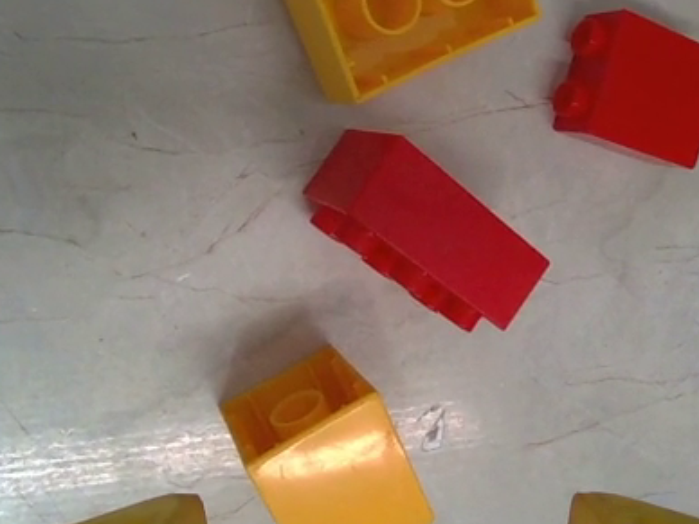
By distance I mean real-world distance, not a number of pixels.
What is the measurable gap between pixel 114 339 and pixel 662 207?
156 millimetres

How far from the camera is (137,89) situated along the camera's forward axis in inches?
5.95

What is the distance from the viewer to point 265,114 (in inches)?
6.35

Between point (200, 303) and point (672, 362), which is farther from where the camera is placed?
point (672, 362)

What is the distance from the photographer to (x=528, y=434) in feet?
0.680

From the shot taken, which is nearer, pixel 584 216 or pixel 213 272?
pixel 213 272

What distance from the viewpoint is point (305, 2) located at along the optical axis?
0.142m

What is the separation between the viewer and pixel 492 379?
0.198m

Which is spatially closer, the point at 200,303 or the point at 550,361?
the point at 200,303

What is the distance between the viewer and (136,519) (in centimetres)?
8.3

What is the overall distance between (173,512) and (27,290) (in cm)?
8.7

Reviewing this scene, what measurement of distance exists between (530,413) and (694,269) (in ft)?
0.229

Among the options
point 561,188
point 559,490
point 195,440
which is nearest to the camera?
point 195,440

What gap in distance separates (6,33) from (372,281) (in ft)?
0.316

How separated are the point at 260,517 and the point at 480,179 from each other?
0.104 m

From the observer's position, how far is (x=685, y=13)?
195mm

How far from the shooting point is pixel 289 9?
158mm

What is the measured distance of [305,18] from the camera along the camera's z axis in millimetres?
147

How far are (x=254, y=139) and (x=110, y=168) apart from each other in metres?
0.032

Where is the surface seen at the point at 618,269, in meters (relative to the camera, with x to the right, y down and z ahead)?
(0.080, 0.002, 0.205)

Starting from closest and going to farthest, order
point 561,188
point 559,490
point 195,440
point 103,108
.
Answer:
point 103,108 → point 195,440 → point 561,188 → point 559,490

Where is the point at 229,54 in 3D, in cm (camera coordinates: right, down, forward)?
(-2.6, -4.5, 15.6)

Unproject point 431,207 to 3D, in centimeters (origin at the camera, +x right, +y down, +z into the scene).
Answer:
(1.7, -1.1, 14.5)
